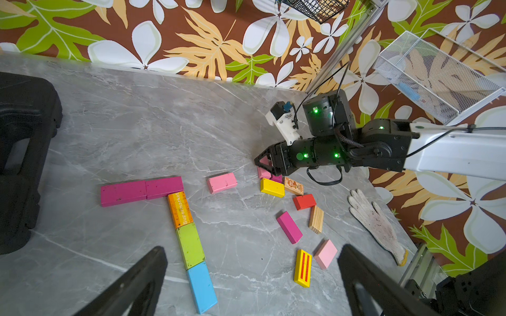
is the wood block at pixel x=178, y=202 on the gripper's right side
No.
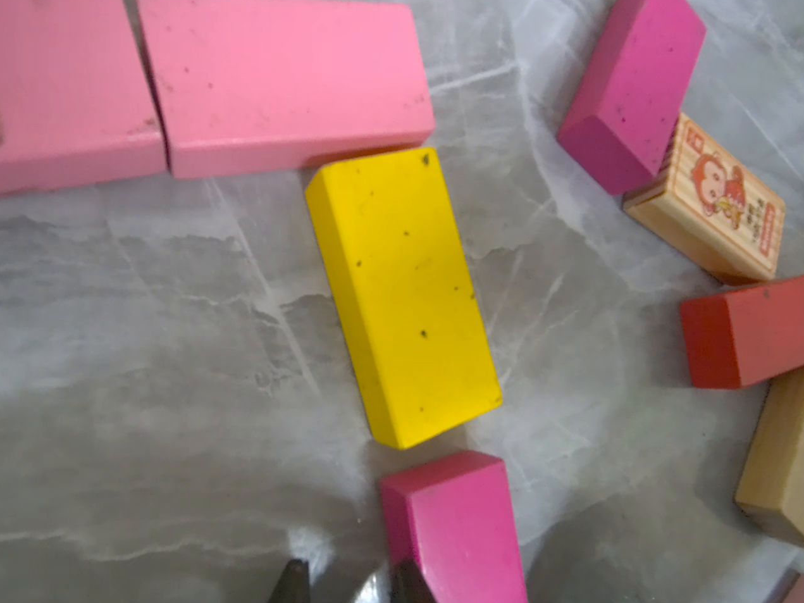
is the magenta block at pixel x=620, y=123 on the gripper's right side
Yes.
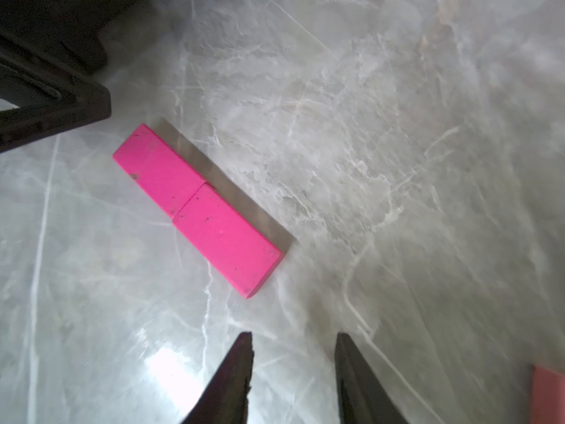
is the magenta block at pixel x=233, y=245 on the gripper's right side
No.
